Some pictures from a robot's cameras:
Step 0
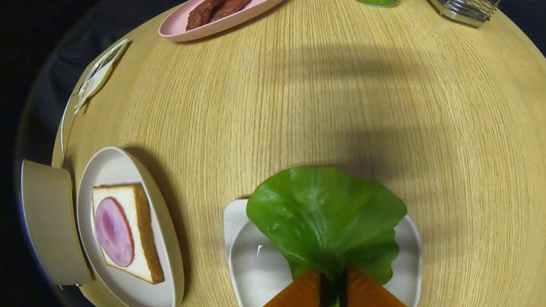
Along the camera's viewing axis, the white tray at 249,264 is 15.0 cm out.
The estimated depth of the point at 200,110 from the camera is 20.6 cm.
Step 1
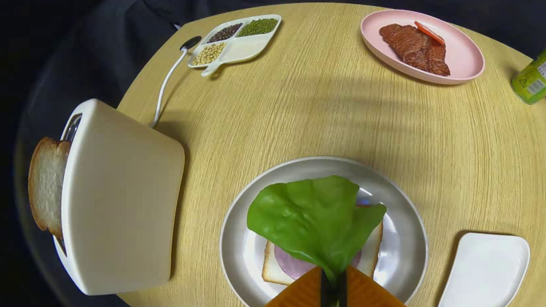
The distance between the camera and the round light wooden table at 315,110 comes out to 26.2 cm.
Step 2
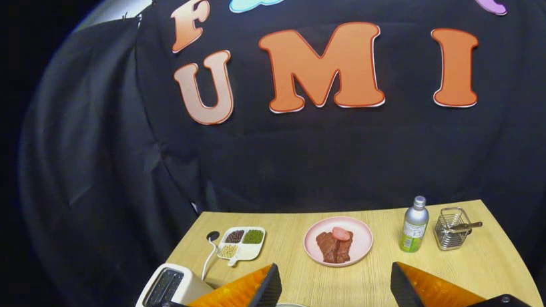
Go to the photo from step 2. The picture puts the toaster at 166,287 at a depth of 37.0 cm.
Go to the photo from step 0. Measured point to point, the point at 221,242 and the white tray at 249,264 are 3.2 cm apart.
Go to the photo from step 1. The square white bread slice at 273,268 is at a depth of 18.6 cm.
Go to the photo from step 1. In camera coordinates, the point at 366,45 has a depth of 29.0 cm.
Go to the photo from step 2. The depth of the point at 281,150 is 81.3 cm.
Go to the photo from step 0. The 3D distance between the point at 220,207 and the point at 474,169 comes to 21.7 cm.
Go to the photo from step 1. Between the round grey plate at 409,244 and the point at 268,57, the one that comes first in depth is the round grey plate at 409,244.
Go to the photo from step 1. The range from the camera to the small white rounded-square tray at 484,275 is 12.0 cm.
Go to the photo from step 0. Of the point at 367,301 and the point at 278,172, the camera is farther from the point at 278,172.
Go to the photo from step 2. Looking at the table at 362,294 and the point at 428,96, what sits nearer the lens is the table at 362,294.
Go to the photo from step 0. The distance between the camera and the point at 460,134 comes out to 13.5 cm.
